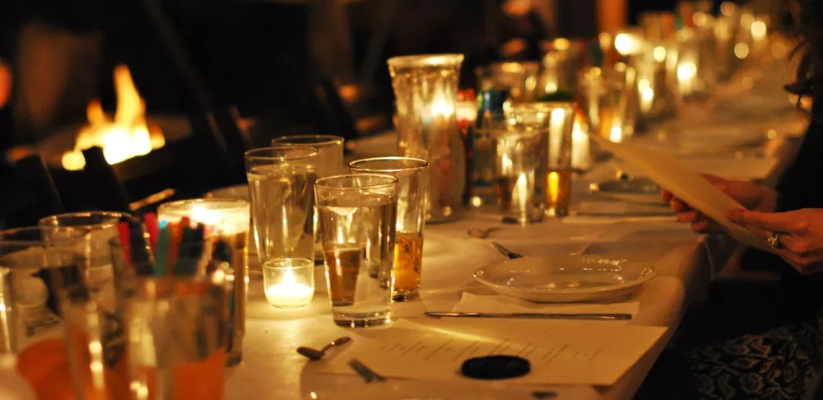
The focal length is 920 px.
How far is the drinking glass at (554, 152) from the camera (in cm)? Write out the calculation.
Opposite edges: (546, 102), (546, 215)
Physical span ~ 21.4 cm
Span in the image = 215 - 102 = 113 px
Depth = focal length * physical span / span in the image = 920 * 21.4 / 113 = 174.2 cm
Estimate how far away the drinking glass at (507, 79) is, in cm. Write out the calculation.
Opposite edges: (477, 81), (537, 82)
Physical span ~ 15.9 cm
Span in the image = sqrt((537 - 477)**2 + (82 - 81)**2) = 60 px
Depth = focal length * physical span / span in the image = 920 * 15.9 / 60 = 243.8 cm
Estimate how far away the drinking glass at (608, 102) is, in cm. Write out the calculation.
Opposite edges: (618, 62), (618, 142)
Physical span ~ 23.2 cm
Span in the image = 142 - 62 = 80 px
Depth = focal length * physical span / span in the image = 920 * 23.2 / 80 = 266.8 cm
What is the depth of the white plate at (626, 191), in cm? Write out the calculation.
Opposite edges: (588, 189), (664, 201)
Physical span ~ 15.6 cm
Span in the image = sqrt((664 - 588)**2 + (201 - 189)**2) = 77 px
Depth = focal length * physical span / span in the image = 920 * 15.6 / 77 = 186.4 cm
